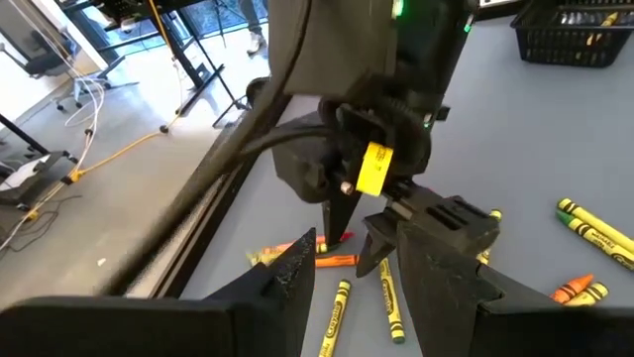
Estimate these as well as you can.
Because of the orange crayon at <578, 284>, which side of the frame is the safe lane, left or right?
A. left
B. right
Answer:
A.
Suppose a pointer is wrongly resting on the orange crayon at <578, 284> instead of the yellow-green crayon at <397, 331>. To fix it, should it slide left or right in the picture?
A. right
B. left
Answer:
B.
